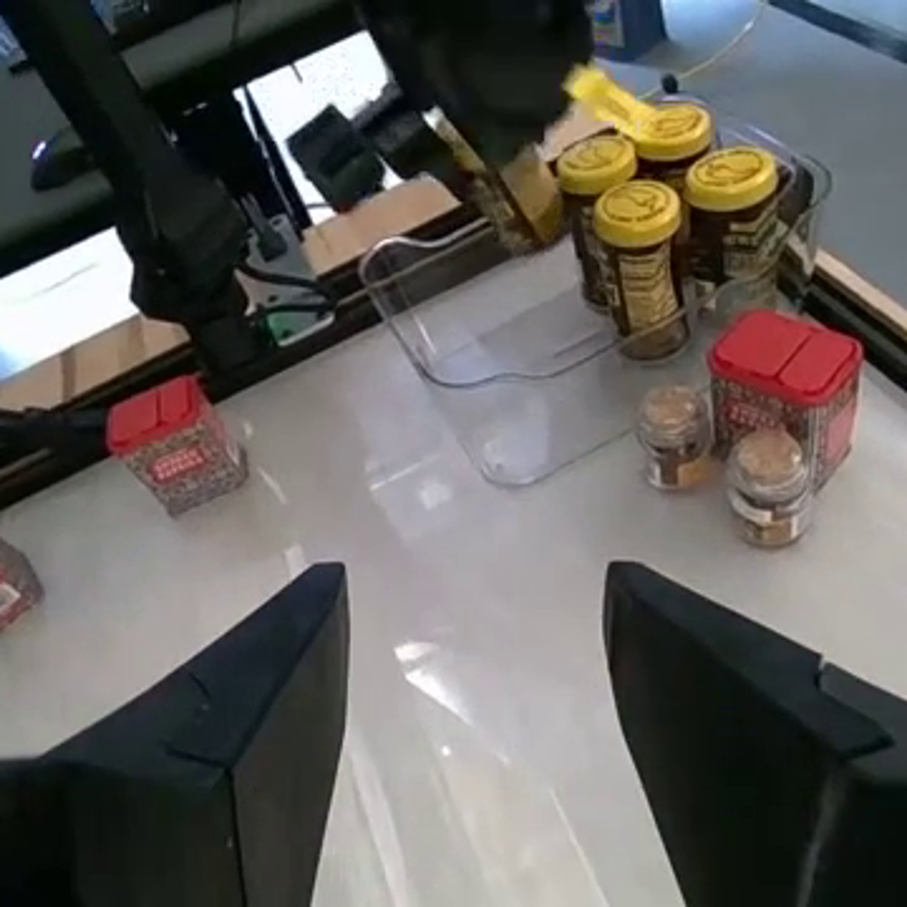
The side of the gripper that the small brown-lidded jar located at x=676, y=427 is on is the right.
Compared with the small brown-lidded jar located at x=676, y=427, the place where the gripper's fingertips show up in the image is lower.
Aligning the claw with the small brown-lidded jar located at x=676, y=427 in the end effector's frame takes 5.2 inches right and 3.4 inches down.
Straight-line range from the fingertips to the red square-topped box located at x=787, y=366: 13.8 inches.
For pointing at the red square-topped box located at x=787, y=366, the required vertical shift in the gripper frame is down.
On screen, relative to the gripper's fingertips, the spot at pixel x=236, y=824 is lower.
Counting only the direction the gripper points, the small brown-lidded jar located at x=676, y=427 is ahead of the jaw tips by 12.8 inches.
